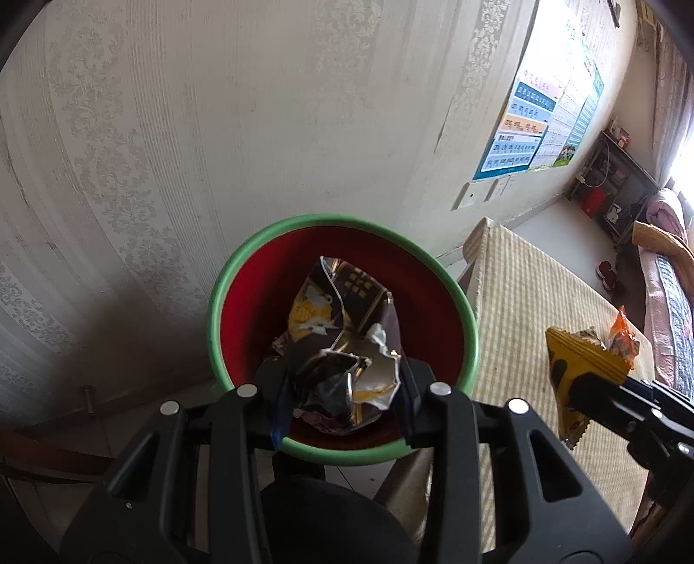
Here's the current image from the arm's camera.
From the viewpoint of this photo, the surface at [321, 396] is 0.072m away.
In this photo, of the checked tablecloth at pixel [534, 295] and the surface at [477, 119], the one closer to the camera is the checked tablecloth at pixel [534, 295].
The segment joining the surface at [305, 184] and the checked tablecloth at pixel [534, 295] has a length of 0.351m.
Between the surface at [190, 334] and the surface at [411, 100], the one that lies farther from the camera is the surface at [190, 334].
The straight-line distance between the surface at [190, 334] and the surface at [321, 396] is 0.465m.
